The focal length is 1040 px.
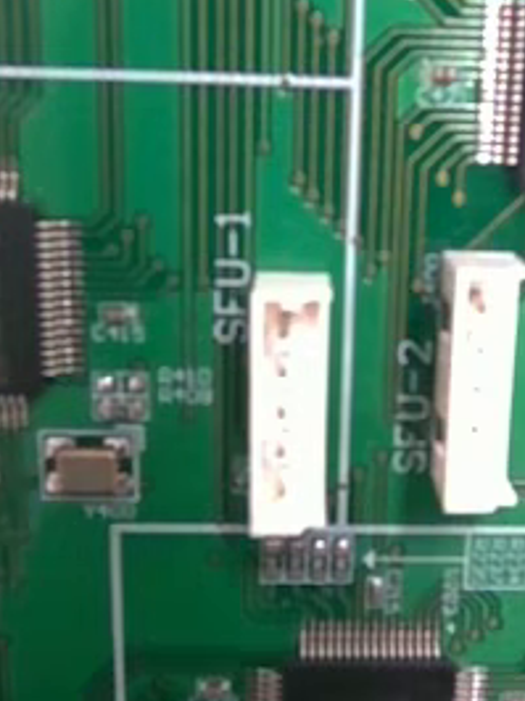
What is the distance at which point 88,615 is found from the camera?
58mm

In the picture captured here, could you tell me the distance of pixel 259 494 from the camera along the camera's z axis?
0.052 metres

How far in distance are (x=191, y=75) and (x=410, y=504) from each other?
0.083 ft

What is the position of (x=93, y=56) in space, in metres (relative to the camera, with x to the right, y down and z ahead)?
(-0.008, -0.014, 0.051)

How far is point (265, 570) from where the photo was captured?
0.057 meters

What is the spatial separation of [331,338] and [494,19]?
0.018 m

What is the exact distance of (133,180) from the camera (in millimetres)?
53

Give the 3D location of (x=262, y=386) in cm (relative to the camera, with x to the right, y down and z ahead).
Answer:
(0.0, 0.2, 5.2)

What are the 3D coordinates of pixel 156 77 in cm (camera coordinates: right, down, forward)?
(-0.5, -1.3, 5.1)

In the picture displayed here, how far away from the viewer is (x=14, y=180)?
5.3 cm

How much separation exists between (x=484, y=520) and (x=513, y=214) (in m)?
0.017

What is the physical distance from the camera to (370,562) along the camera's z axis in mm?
57

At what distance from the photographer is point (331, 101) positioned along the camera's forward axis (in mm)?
51

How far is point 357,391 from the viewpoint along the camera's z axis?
55 mm

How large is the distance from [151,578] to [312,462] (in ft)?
0.039

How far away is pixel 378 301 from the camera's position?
0.054 meters
